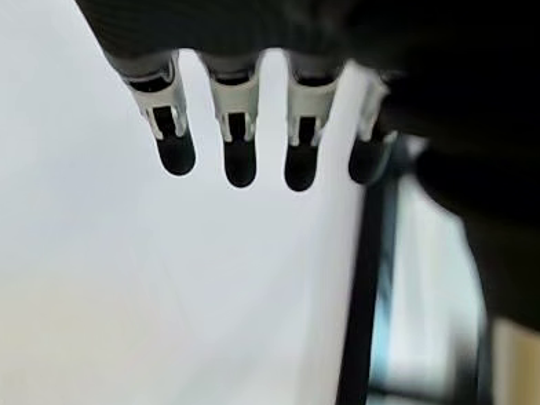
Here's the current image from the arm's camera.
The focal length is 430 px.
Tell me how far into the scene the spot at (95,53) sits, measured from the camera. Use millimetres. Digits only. 179
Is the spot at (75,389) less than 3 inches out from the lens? No
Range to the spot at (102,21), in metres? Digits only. 0.076
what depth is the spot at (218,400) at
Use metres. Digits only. 0.172
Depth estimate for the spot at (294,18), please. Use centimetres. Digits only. 6.6
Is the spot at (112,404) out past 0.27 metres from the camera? No
